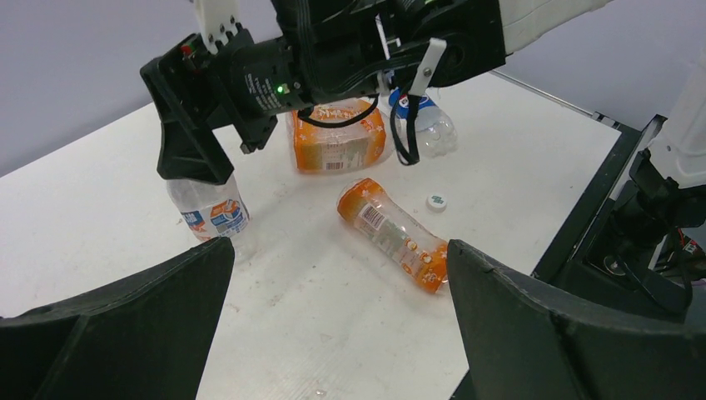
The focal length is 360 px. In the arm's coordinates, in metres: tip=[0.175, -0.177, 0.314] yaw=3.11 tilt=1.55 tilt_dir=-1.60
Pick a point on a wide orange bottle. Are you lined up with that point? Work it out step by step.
Wide orange bottle: at (369, 210)
Where the gripper would land if it went straight down: (336, 393)
Error right in the image ≈ 0.035 m
Error up in the image ≈ 0.206 m
Image right, in the arm's axes = (cos(yaw), sin(yaw)) = (cos(3.11), sin(3.11)) = (-1.000, 0.032)
Image up, in the arm's axes = (-sin(yaw), cos(yaw)) = (-0.032, -1.000)
Move = error right * image right + error up * image up = 0.035 * (-1.000, 0.032) + 0.206 * (-0.032, -1.000) = (-0.042, -0.205) m
New position = tip + move = (0.175, -0.177) + (-0.042, -0.205) = (0.133, -0.382) m
Length of the move = sqrt((-0.042)^2 + (-0.205)^2) = 0.209 m
Lined up (within 0.02 m)? 0.209 >= 0.02, so no
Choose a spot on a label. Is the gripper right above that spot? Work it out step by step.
Label: at (221, 220)
Where the gripper would land if it went straight down: (336, 393)
Error right in the image ≈ -0.133 m
Error up in the image ≈ 0.150 m
Image right, in the arm's axes = (cos(yaw), sin(yaw)) = (cos(3.11), sin(3.11)) = (-1.000, 0.032)
Image up, in the arm's axes = (-sin(yaw), cos(yaw)) = (-0.032, -1.000)
Move = error right * image right + error up * image up = -0.133 * (-1.000, 0.032) + 0.150 * (-0.032, -1.000) = (0.128, -0.154) m
New position = tip + move = (0.175, -0.177) + (0.128, -0.154) = (0.303, -0.331) m
Length of the move = sqrt(0.128^2 + (-0.154)^2) = 0.200 m
Lined up (within 0.02 m)? 0.200 >= 0.02, so no
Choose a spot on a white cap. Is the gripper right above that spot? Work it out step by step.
White cap: at (437, 200)
Where the gripper would land if it went straight down: (336, 393)
Error right in the image ≈ 0.143 m
Error up in the image ≈ 0.266 m
Image right, in the arm's axes = (cos(yaw), sin(yaw)) = (cos(3.11), sin(3.11)) = (-1.000, 0.032)
Image up, in the arm's axes = (-sin(yaw), cos(yaw)) = (-0.032, -1.000)
Move = error right * image right + error up * image up = 0.143 * (-1.000, 0.032) + 0.266 * (-0.032, -1.000) = (-0.152, -0.261) m
New position = tip + move = (0.175, -0.177) + (-0.152, -0.261) = (0.023, -0.438) m
Length of the move = sqrt((-0.152)^2 + (-0.261)^2) = 0.302 m
Lined up (within 0.02 m)? 0.302 >= 0.02, so no
